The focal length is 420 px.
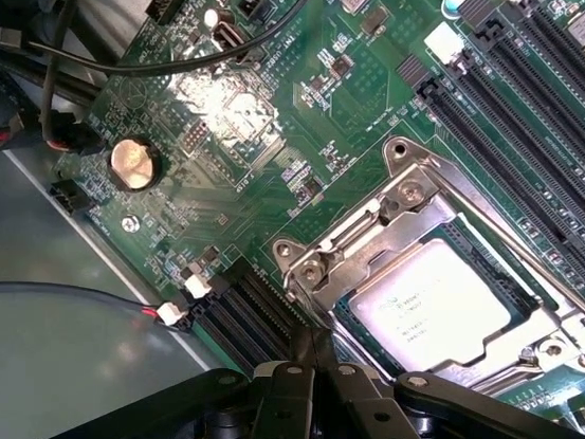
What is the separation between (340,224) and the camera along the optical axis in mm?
148

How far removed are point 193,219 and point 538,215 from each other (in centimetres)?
12.4

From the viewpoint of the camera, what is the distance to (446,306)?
0.142 metres

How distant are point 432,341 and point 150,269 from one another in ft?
0.397

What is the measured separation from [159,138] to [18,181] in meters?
0.068

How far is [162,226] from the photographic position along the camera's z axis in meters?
0.176

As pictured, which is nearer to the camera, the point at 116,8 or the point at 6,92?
the point at 116,8

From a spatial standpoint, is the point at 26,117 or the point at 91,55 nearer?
the point at 26,117

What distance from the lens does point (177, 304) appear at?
164 millimetres

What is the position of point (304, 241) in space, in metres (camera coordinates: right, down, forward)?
(0.004, 0.009, 0.159)

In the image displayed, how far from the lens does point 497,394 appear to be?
5.82 inches

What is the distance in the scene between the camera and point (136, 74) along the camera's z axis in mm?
130

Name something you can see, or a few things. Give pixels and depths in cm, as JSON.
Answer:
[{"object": "cpu", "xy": [430, 308], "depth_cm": 14.4}, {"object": "socket", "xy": [406, 209], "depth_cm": 13.9}, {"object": "motherboard", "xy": [259, 120], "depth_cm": 15.1}]

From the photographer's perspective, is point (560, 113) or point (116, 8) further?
point (116, 8)

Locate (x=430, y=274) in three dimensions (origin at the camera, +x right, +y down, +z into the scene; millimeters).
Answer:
(46, 19, 141)

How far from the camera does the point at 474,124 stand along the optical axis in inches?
4.93

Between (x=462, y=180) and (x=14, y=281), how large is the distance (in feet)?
0.519

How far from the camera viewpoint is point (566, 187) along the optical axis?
0.127 meters
